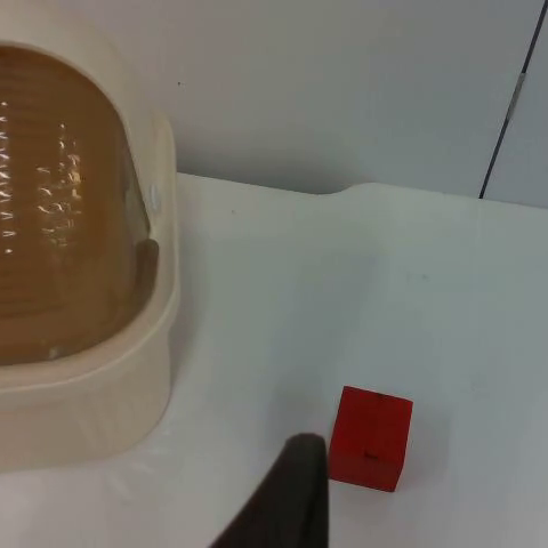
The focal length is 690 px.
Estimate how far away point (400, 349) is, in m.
0.571
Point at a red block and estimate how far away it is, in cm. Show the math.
Pixel: (371, 437)
Opposite edges: (359, 486), (379, 393)
Apparent size = sqrt((379 - 359)^2 + (486 - 393)^2) = 95 px
True size: about 6.8 cm
Distance = focal length * true size / apparent size = 690 * 6.8 / 95 = 49.4 cm
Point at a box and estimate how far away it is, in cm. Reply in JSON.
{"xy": [86, 377], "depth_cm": 37.2}
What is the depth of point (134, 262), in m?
0.412
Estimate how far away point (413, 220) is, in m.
0.665
